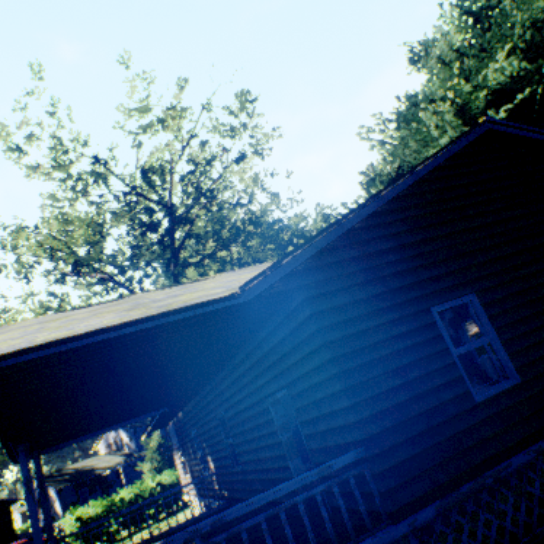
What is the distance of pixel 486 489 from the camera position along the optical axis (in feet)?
22.4

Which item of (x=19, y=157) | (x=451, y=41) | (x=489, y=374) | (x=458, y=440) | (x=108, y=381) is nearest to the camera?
(x=458, y=440)

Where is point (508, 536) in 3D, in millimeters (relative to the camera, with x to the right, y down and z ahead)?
(3321, 3696, 6652)

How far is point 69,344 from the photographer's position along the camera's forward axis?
538 centimetres

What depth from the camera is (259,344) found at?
30.5 ft

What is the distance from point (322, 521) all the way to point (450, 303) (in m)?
4.37

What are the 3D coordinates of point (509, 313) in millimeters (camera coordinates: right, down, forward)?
(4191, 724, 8160)

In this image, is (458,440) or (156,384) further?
(156,384)

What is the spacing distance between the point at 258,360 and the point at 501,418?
178 inches

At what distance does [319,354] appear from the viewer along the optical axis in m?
7.05

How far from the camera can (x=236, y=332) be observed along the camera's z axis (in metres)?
8.60

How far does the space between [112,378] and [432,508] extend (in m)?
5.55

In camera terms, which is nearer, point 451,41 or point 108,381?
point 108,381

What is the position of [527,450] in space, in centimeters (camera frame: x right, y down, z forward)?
(388, 270, 713)

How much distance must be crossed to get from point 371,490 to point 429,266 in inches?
146

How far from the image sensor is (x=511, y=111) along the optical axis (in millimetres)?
24785

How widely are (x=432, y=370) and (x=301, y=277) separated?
249 centimetres

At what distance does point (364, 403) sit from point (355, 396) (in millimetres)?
161

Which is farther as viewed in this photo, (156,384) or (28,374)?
(156,384)

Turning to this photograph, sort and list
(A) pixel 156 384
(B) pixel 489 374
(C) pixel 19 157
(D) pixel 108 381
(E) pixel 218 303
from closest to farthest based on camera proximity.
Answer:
(E) pixel 218 303
(D) pixel 108 381
(A) pixel 156 384
(B) pixel 489 374
(C) pixel 19 157

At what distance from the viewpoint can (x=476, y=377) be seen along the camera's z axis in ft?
58.7

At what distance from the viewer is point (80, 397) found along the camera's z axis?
8.99 meters

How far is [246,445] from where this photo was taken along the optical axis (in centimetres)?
1178
